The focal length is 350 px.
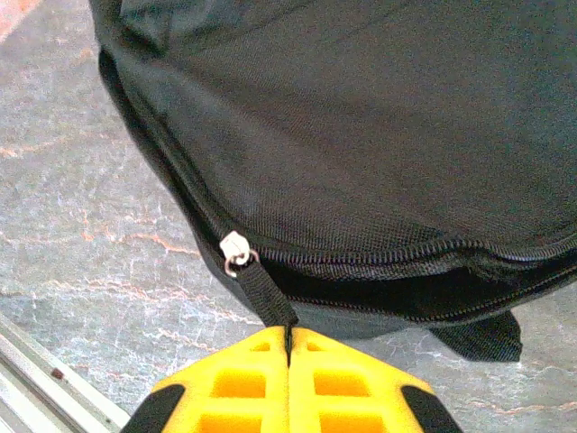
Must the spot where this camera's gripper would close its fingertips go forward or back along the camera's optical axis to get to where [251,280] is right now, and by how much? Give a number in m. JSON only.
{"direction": "forward", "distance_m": 0.020}

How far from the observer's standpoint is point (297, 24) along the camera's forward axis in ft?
0.711

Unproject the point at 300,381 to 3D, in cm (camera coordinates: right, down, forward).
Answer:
(0.2, 3.1, 6.5)

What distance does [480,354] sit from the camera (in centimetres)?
19.8

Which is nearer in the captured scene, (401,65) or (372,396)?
(372,396)

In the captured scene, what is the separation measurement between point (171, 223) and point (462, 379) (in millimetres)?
234

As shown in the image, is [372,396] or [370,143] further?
[370,143]

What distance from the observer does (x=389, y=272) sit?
13.4cm

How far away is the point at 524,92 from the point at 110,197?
1.052ft

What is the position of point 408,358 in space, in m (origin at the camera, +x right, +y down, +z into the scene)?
(0.070, 0.087, 0.210)

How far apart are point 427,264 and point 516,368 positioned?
4.64 inches

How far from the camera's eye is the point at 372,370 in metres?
0.069

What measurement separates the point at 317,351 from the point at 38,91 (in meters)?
0.492

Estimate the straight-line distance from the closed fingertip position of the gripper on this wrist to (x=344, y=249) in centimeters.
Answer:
5.4

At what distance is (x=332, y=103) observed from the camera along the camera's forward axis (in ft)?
0.658

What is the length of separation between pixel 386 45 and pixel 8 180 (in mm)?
387

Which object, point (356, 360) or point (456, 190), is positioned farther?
point (456, 190)

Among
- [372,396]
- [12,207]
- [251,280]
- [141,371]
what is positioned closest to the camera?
[372,396]

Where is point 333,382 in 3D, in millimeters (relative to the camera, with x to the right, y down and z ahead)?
(8, 35, 72)

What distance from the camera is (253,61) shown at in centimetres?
20.9

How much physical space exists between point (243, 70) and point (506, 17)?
152 millimetres

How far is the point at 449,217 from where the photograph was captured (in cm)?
15.3

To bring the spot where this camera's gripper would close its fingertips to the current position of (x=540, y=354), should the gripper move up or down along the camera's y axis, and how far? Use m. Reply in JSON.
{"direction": "down", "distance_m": 0.044}

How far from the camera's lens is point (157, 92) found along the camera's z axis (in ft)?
0.621

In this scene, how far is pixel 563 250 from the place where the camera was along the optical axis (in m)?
0.134

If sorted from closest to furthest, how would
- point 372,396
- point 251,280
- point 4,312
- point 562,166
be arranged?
point 372,396 < point 251,280 < point 562,166 < point 4,312

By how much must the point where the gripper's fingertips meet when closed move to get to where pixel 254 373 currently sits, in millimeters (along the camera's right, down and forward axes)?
(-8, -3, -22)
